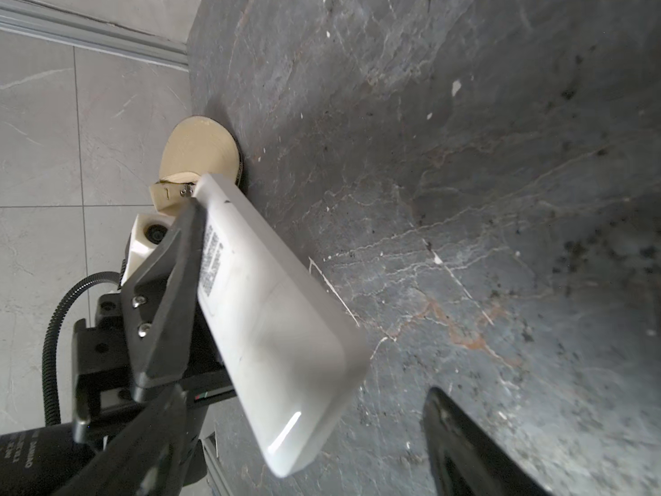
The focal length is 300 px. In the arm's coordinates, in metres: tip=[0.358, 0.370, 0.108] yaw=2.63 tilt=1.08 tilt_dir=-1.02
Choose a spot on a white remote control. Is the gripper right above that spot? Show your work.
White remote control: pixel (265, 322)
Going straight down, the gripper lands at: (301, 400)
Gap right in the picture ≈ -0.014 m
Gap up in the picture ≈ 0.019 m
Picture right, in the arm's axes = (cos(yaw), sin(yaw)) = (cos(2.63), sin(2.63)) = (-0.872, 0.490)
Picture up, in the arm's axes = (-sin(yaw), cos(yaw)) = (-0.490, -0.872)
Move = gap right × picture right + gap up × picture up = -0.014 × (-0.872, 0.490) + 0.019 × (-0.490, -0.872) = (0.003, -0.023) m
Goal = tip + move = (0.358, 0.370) + (0.003, -0.023) = (0.361, 0.347) m
Distance to move = √(0.003² + (-0.023)²) = 0.023 m
Lined up (within 0.02 m)? 0.023 ≥ 0.02, so no
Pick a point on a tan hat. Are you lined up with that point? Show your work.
Tan hat: pixel (196, 149)
Going straight down, the gripper lands at: (301, 400)
Gap right in the picture ≈ -0.349 m
Gap up in the picture ≈ 0.142 m
Picture right, in the arm's axes = (cos(yaw), sin(yaw)) = (cos(2.63), sin(2.63)) = (-0.872, 0.490)
Picture up, in the arm's axes = (-sin(yaw), cos(yaw)) = (-0.490, -0.872)
Move = gap right × picture right + gap up × picture up = -0.349 × (-0.872, 0.490) + 0.142 × (-0.490, -0.872) = (0.235, -0.295) m
Goal = tip + move = (0.358, 0.370) + (0.235, -0.295) = (0.593, 0.075) m
Distance to move = √(0.235² + (-0.295)²) = 0.377 m
Lined up (within 0.02 m)? 0.377 ≥ 0.02, so no
